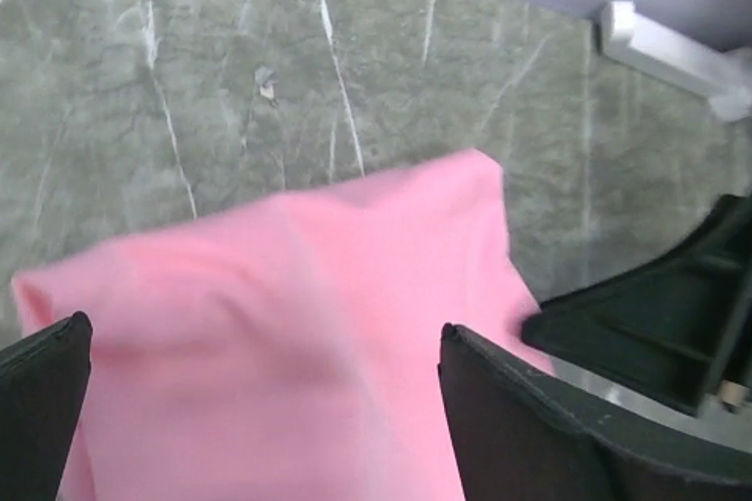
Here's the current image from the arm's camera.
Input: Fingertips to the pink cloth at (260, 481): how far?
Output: 88 mm.
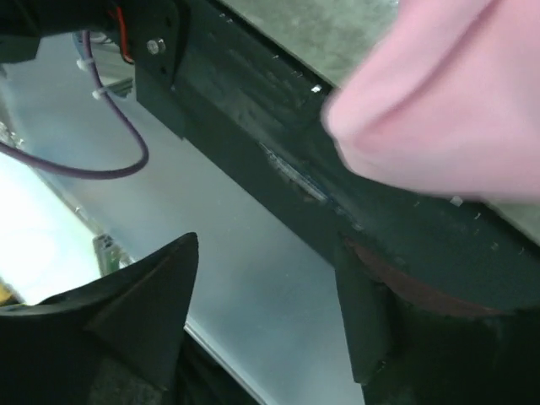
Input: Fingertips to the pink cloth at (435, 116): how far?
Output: 106 mm.
